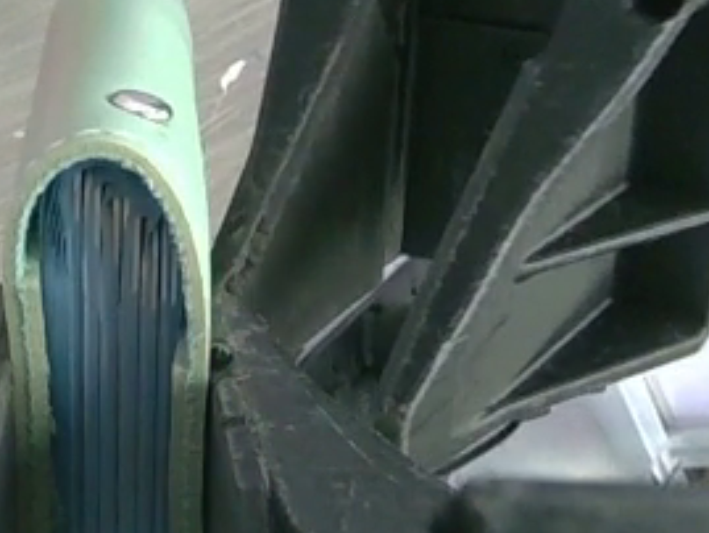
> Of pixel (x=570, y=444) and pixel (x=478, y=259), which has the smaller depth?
Pixel (x=478, y=259).
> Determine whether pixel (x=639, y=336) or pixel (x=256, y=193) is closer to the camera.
Pixel (x=256, y=193) is in front.
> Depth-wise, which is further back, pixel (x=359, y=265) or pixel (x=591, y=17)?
Pixel (x=359, y=265) is further.
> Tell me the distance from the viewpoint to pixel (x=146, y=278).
Close to 123 millimeters.
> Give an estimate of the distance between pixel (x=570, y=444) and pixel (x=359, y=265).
That's roughly 734 millimeters.
